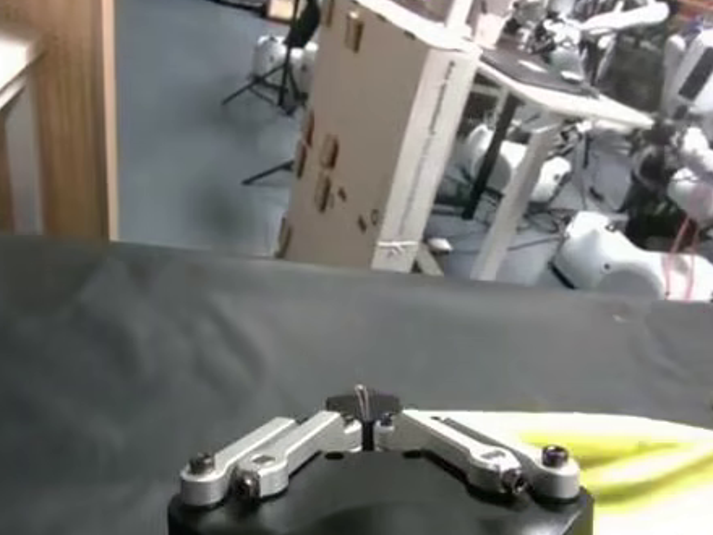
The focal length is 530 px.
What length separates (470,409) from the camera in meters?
0.349

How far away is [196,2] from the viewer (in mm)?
5133

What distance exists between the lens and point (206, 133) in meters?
2.628

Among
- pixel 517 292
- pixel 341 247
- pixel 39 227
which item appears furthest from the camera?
pixel 341 247

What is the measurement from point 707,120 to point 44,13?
6.253 ft

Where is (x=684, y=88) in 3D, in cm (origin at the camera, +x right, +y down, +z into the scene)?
(110.0, -60.0, 181.4)

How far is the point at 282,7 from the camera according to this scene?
5240 mm

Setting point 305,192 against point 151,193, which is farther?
point 151,193

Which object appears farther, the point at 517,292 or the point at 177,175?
the point at 177,175

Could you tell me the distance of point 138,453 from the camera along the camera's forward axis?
265 millimetres

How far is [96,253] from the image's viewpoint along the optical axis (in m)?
0.383

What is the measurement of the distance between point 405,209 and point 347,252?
9.34 inches

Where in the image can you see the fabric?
(697,449)

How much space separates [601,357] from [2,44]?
85.3cm

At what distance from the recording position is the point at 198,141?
8.312 ft

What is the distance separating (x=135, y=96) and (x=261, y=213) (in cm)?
125.9

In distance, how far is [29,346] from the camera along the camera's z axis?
0.988 ft

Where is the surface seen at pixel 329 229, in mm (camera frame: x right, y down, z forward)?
(-75, -104, 1469)
